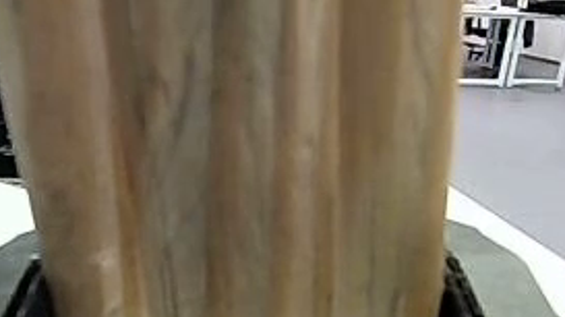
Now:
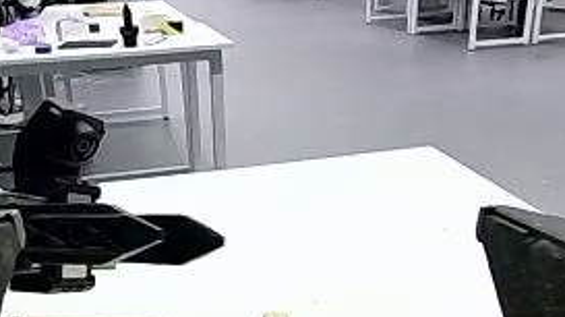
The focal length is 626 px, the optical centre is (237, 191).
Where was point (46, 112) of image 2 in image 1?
moved
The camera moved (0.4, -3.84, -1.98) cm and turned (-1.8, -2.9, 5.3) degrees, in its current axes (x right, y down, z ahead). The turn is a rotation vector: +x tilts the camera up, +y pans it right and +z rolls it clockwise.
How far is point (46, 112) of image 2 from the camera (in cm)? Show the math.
Same point in image 1: it moved, so can't triangulate
Estimated depth ≈ 34.9 cm
